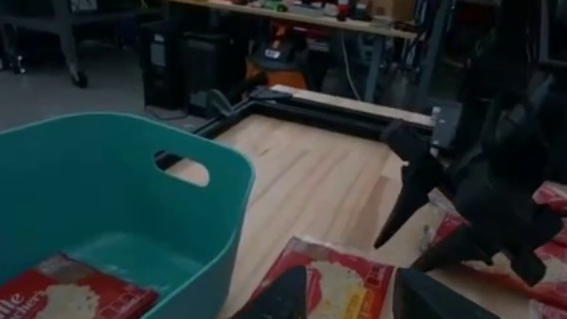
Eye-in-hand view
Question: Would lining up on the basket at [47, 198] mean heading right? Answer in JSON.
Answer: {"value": false}

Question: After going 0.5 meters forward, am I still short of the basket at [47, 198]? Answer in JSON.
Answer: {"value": false}

